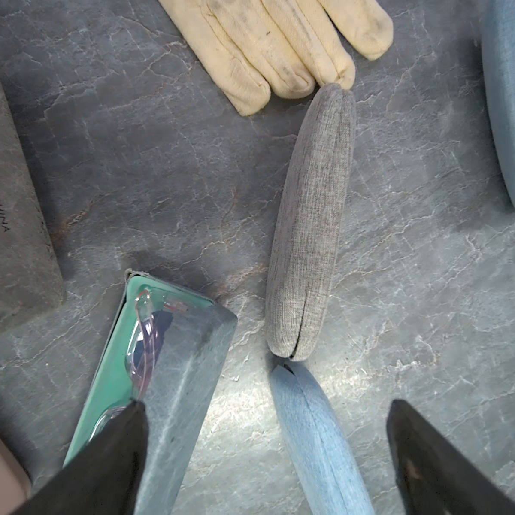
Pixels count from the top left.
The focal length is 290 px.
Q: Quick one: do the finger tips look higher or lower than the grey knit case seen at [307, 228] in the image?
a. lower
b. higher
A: a. lower
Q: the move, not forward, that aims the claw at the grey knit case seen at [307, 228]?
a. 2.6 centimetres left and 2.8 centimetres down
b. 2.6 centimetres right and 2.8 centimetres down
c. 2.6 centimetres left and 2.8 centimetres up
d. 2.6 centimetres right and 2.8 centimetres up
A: d. 2.6 centimetres right and 2.8 centimetres up
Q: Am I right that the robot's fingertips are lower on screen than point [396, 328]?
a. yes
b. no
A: a. yes
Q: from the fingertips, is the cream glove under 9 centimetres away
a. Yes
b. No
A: b. No
